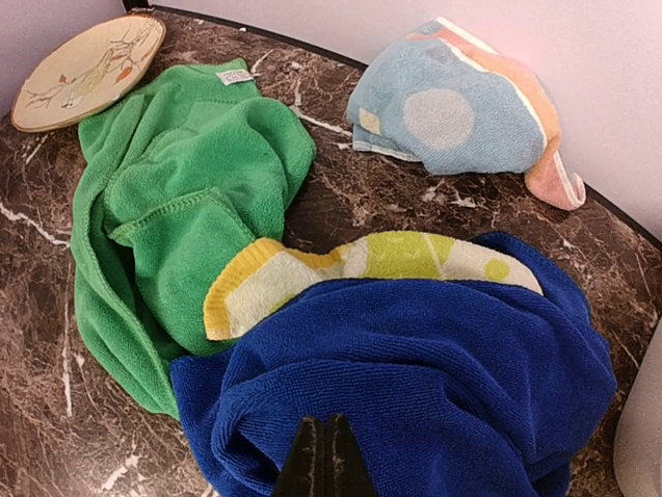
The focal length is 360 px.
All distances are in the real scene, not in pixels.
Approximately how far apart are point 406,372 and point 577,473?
0.635 ft

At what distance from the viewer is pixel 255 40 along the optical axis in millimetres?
337

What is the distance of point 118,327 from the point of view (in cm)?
18.0

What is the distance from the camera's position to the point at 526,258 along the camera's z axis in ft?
0.66

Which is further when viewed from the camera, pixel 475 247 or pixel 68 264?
pixel 68 264

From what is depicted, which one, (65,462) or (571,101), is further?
(571,101)

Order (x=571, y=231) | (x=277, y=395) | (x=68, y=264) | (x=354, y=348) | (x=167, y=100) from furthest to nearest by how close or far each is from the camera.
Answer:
(x=167, y=100)
(x=571, y=231)
(x=68, y=264)
(x=354, y=348)
(x=277, y=395)

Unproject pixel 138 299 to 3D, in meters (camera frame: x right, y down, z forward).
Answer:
(-0.122, 0.033, 0.202)

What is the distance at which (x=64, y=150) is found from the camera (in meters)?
0.27

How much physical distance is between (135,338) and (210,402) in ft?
0.20

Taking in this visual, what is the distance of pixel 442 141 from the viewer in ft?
0.68

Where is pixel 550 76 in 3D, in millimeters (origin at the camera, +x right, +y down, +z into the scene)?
(187, -146, 239)

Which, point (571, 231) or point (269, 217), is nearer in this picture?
point (269, 217)

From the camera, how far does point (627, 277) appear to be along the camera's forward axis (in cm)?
23.7

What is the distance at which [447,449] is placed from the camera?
0.377 feet

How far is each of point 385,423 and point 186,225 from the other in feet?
0.53

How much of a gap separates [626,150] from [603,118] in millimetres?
40

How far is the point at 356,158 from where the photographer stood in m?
0.27

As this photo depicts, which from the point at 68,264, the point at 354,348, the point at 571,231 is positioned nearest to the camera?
the point at 354,348

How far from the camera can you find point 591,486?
0.17 metres

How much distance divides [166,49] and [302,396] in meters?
0.40

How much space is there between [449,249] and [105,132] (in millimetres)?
294

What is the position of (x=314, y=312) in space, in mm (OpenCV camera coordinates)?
(-7, 27, 151)
